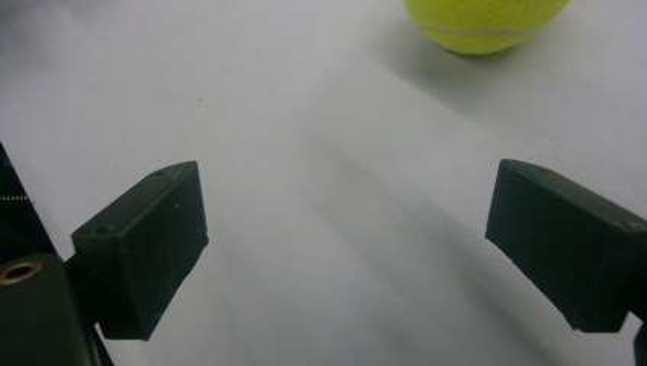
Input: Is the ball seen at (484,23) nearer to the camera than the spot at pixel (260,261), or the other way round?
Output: the ball seen at (484,23)
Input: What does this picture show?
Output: It shows an open pair of dark gripper jaws above a white surface, with a tennis ball partly in view at the top.
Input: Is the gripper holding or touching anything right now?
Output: No, it's empty.
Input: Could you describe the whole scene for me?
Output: Two dark gripper jaws reach in from the left and right over a plain white surface. Part of a fuzzy yellow-green tennis ball with a pale seam shows at the top edge, and soft shadows fall across the surface.
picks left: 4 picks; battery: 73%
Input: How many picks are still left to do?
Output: There are 4 picks left.
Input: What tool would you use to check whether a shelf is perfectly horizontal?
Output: A spirit level.
